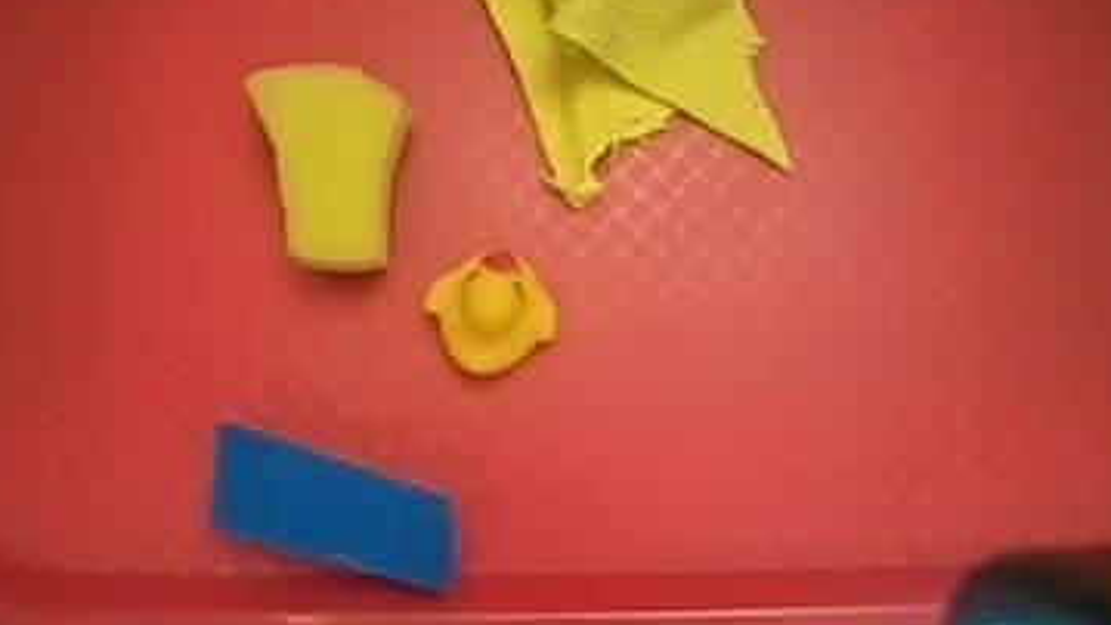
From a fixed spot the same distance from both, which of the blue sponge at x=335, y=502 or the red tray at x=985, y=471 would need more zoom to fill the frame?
the blue sponge
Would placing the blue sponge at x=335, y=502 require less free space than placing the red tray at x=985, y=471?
yes
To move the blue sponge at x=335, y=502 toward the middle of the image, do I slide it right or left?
right
